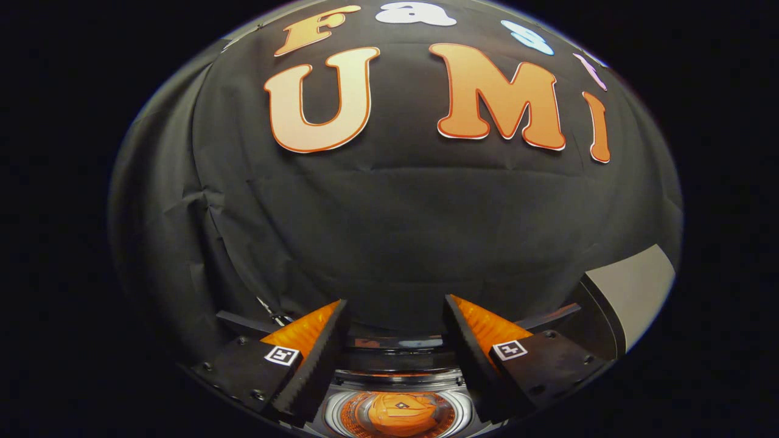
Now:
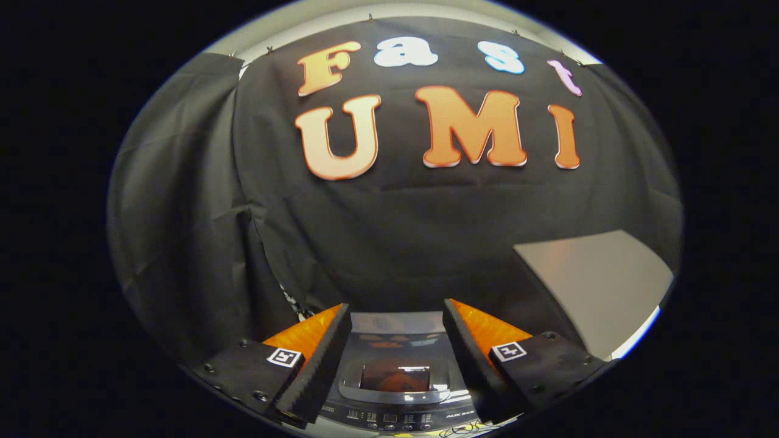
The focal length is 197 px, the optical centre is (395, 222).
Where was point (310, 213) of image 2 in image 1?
[278, 200]
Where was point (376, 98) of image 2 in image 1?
[373, 50]
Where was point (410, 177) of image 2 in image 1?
[415, 152]
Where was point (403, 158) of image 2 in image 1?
[406, 124]
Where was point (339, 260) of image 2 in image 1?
[316, 260]
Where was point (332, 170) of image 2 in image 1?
[305, 141]
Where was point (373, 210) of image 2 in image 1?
[361, 196]
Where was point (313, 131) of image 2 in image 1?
[284, 93]
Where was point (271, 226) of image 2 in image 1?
[232, 217]
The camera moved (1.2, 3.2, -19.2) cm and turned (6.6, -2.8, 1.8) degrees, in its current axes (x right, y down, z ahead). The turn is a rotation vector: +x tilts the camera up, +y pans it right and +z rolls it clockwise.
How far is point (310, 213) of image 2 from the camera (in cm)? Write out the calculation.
Match in image 1: (278, 200)
Lens distortion: too large to triangulate
Depth by eye: about 69.1 cm
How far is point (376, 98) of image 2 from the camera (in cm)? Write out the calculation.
Match in image 1: (373, 50)
Lens distortion: too large to triangulate
Depth by eye: about 51.5 cm
